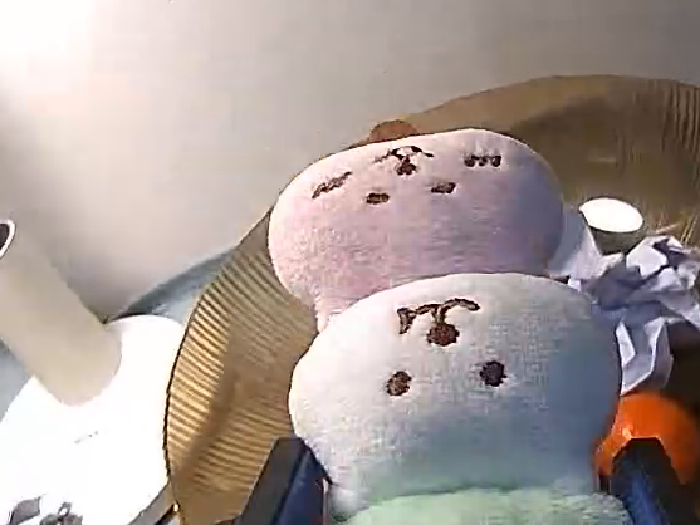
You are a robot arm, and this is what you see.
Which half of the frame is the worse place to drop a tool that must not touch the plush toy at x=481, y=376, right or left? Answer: right
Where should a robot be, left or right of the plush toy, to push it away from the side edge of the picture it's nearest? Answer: right
